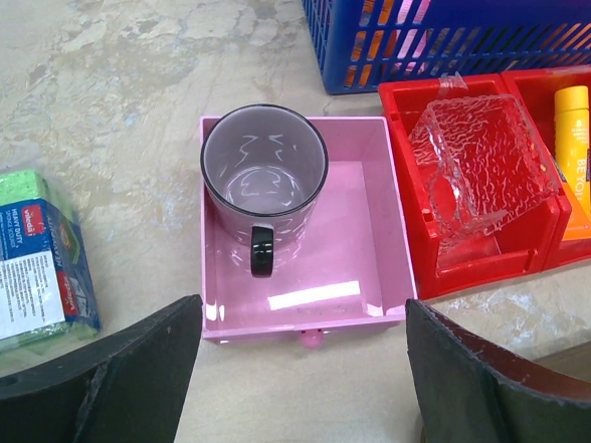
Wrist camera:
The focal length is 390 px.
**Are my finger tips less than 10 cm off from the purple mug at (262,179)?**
No.

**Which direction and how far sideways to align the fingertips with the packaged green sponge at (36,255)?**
Left by 18.0 cm.

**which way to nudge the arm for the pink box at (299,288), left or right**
Left.

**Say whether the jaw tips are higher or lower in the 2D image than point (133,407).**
Higher.

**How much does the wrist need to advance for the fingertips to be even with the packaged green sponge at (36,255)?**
About 8.4 cm.

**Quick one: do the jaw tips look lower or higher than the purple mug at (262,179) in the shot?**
Lower.

